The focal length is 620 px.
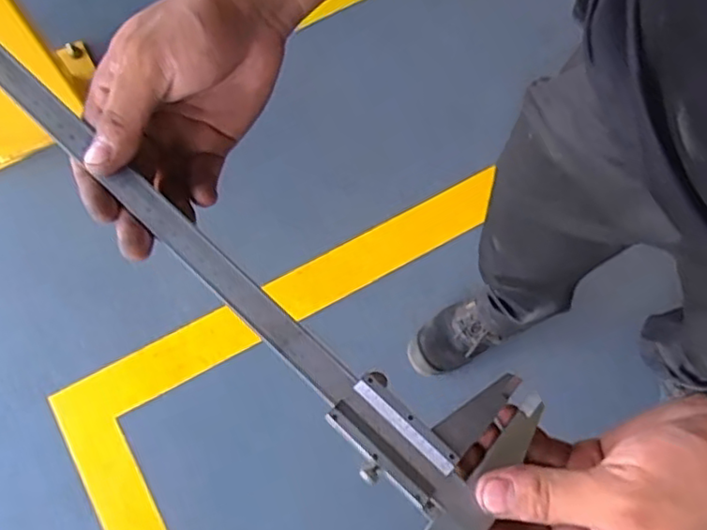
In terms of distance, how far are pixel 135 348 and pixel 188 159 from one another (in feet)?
3.207

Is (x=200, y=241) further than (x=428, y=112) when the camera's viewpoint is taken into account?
No

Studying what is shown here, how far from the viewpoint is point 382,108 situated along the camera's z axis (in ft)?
4.492

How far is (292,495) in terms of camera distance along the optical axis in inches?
47.88

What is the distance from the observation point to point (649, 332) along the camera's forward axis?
1099 millimetres

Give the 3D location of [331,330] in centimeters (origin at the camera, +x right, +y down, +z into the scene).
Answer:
(-4.6, 13.5, 127.2)

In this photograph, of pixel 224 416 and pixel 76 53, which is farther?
pixel 76 53

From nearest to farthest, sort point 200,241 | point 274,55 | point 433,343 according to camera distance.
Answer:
point 200,241 → point 274,55 → point 433,343

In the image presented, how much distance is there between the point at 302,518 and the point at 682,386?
28.98 inches

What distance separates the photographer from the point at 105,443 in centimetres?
116.3

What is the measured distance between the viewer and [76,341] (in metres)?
1.225

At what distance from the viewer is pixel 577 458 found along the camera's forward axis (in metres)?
0.316

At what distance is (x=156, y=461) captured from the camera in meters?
1.179

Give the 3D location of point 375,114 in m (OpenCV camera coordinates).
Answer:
(0.047, -0.329, 1.370)

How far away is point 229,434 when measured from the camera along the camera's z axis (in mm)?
1227

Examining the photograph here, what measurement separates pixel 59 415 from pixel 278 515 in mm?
461

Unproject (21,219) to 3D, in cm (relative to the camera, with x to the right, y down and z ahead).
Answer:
(-70.2, -9.7, 129.2)

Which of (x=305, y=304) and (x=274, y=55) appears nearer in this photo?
(x=274, y=55)

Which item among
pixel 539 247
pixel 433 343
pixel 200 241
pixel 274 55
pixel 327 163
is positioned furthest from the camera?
pixel 327 163

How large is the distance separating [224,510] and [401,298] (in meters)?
0.546

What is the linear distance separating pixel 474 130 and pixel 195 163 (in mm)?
1198

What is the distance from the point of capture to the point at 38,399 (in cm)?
117.4

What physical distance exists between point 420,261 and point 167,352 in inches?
21.71
